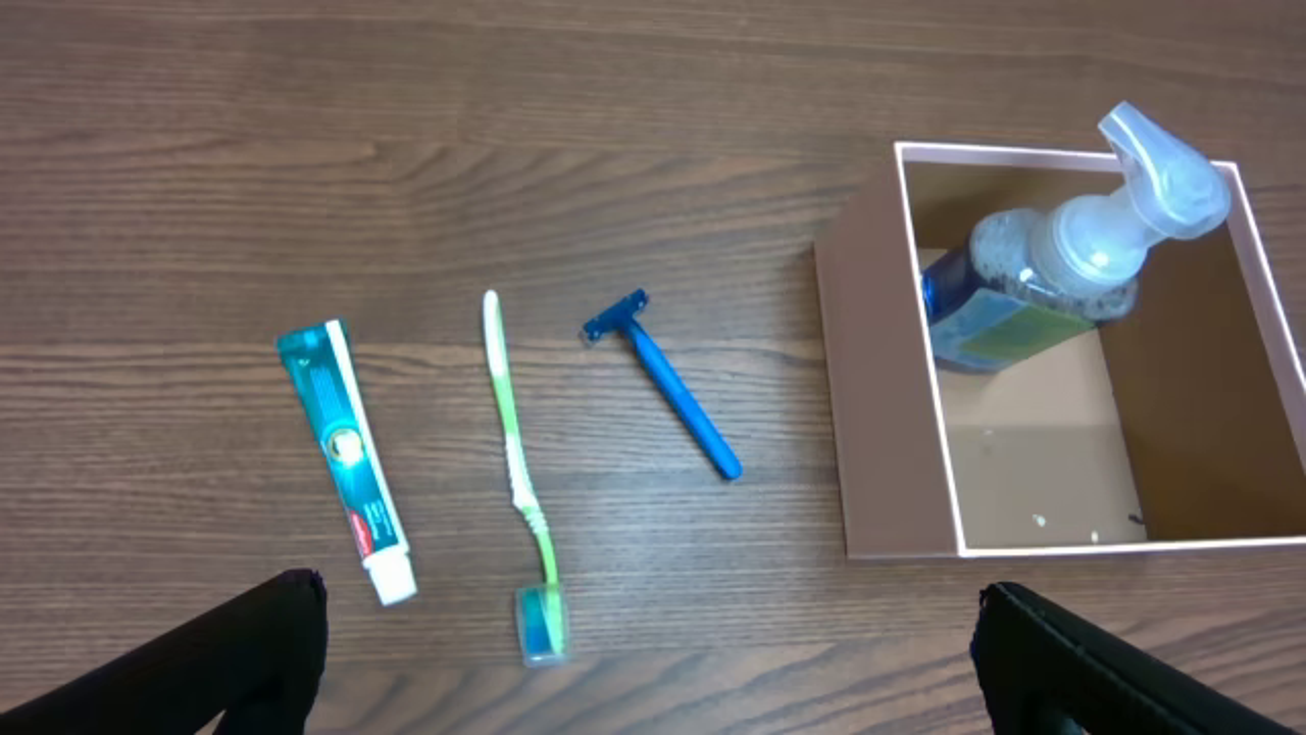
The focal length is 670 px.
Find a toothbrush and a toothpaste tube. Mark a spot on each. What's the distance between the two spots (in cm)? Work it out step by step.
Toothbrush: pixel (496, 346), depth ≈ 34.8 cm
Toothpaste tube: pixel (315, 348), depth ≈ 33.4 cm
Difference in the image plane ≈ 8.9 cm
Depth difference = 34.8 - 33.4 = 1.4 cm
Straight-line distance = √(difference in the image plane² + depth difference²) = √(8.9² + 1.4²) = 9.0 cm
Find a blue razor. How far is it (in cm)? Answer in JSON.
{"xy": [619, 317], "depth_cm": 35.7}
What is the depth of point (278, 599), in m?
0.084
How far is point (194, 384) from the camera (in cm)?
32.8
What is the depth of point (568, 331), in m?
0.364
